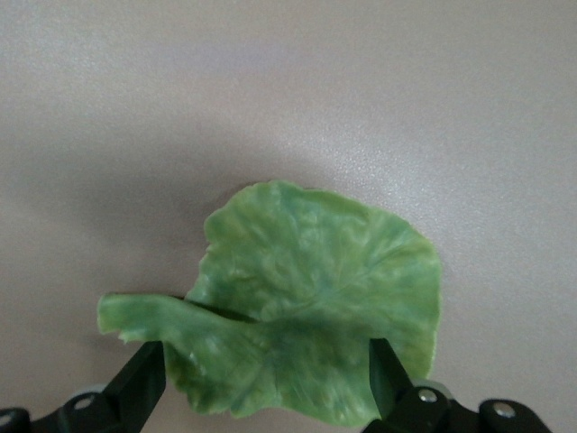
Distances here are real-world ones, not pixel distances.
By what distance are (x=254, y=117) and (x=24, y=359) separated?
150mm

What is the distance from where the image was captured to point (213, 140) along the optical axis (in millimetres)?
148

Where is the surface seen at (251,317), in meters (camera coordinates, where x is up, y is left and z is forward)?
(-0.043, 0.017, 0.151)

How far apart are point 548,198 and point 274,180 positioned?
11.8 centimetres

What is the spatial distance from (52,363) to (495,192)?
0.690ft

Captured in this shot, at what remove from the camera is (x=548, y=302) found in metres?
0.152

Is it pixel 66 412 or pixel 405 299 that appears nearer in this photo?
pixel 66 412

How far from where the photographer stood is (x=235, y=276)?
15.1 cm

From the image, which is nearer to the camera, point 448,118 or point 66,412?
point 66,412

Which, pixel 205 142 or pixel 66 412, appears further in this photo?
pixel 205 142

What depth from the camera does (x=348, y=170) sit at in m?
0.149

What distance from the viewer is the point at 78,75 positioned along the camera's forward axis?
5.79 inches

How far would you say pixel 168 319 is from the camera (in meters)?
0.149

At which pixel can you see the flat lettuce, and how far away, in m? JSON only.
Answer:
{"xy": [306, 338], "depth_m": 0.151}

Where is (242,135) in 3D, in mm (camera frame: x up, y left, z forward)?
(35, 20, 148)

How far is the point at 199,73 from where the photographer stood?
0.480 feet

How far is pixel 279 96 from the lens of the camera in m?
0.147

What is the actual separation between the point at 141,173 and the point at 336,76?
0.093 meters
